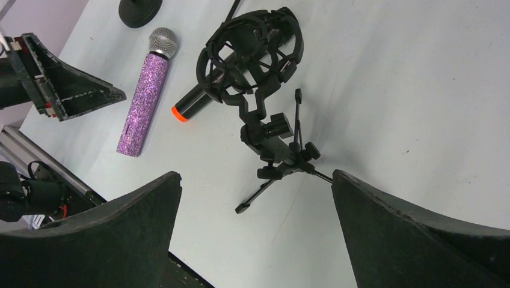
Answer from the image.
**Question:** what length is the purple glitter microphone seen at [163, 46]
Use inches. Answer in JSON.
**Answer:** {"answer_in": 9.2}

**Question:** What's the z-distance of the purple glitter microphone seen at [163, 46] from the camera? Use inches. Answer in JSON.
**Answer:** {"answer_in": 17.9}

